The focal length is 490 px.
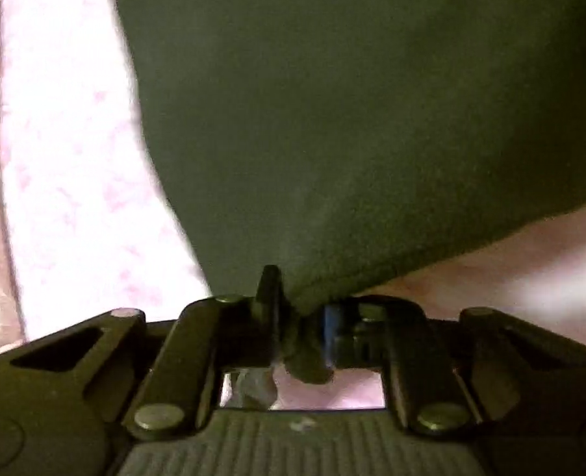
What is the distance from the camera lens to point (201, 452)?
0.204 ft

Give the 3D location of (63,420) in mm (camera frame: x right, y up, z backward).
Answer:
(-35, -29, -64)

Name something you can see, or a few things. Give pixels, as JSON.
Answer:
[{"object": "dark garment", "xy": [409, 19]}, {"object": "bed", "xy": [65, 136]}]

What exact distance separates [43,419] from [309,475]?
0.04 m

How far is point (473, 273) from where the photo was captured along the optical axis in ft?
0.56

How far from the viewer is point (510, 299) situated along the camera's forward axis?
0.16 m

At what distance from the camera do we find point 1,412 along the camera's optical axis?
62 millimetres

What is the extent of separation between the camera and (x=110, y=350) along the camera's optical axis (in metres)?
0.09

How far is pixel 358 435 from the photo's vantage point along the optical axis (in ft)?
0.22

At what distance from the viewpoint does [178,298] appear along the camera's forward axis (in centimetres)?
29.4

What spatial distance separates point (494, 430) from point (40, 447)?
0.06 meters

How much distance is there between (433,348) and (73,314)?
0.37 meters

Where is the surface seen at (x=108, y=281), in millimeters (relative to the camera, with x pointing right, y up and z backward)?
(-141, -36, -351)

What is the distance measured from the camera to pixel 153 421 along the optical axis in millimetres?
67
